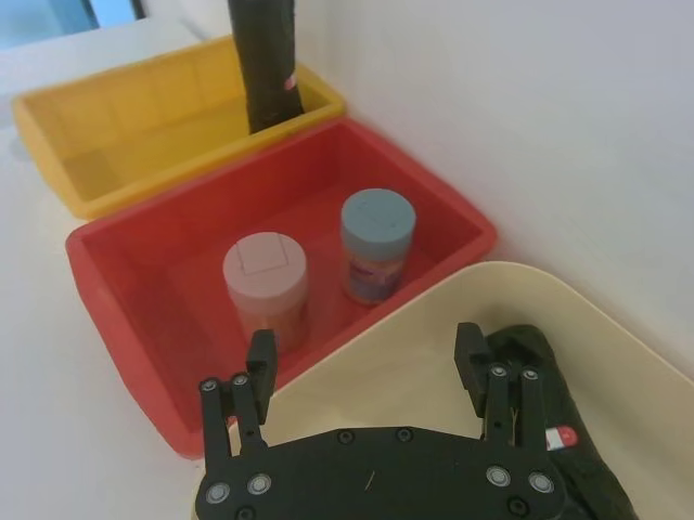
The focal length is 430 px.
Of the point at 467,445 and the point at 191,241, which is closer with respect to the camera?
the point at 467,445

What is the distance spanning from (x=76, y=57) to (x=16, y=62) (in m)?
0.067

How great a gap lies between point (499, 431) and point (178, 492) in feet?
0.686

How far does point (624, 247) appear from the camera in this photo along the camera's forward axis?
0.788 ft

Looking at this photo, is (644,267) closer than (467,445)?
No

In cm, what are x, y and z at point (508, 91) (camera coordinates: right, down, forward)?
(9.6, -10.1, 25.5)

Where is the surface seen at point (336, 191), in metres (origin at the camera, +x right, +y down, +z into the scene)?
(-0.012, -0.065, 0.405)

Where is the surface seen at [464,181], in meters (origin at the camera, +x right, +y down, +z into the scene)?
(0.086, -0.058, 0.316)

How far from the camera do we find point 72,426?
26.9 centimetres

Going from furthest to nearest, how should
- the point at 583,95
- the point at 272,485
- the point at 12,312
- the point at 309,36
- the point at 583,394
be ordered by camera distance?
1. the point at 309,36
2. the point at 12,312
3. the point at 583,394
4. the point at 583,95
5. the point at 272,485

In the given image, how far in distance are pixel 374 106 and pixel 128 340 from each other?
26.0 centimetres

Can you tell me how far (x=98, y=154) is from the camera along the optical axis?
419 mm

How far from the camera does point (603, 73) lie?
0.208 m

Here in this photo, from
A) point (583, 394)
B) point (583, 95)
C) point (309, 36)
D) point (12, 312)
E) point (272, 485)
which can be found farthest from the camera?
point (309, 36)

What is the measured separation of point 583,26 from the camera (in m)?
0.206

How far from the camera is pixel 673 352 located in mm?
239

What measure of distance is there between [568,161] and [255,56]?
0.777ft

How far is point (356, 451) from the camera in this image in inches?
4.37

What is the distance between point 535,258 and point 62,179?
1.114 ft

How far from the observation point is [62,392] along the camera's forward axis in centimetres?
28.1

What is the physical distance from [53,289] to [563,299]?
367 millimetres

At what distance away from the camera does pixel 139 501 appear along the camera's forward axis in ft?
0.809

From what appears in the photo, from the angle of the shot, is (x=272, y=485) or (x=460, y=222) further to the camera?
(x=460, y=222)
